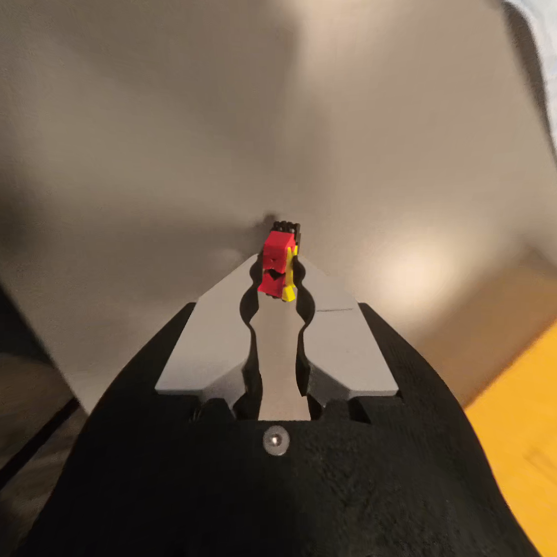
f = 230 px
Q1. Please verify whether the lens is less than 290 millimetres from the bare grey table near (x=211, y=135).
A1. yes

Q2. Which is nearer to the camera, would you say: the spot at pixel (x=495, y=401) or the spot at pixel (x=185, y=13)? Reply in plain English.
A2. I'd say the spot at pixel (x=185, y=13).

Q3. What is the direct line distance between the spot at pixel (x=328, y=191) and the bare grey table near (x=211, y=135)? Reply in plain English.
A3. Roughly 82 millimetres in a straight line.

